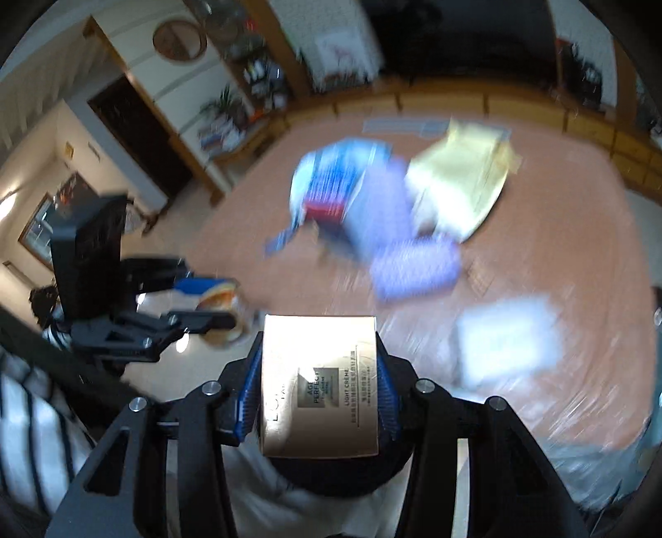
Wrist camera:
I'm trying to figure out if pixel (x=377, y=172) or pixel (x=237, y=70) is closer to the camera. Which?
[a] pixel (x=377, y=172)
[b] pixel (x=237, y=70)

a

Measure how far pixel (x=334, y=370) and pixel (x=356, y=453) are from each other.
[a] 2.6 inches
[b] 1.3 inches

b

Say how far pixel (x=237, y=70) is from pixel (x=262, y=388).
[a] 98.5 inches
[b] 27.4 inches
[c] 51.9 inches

a

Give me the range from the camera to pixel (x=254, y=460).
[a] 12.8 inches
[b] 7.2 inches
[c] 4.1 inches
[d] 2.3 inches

b

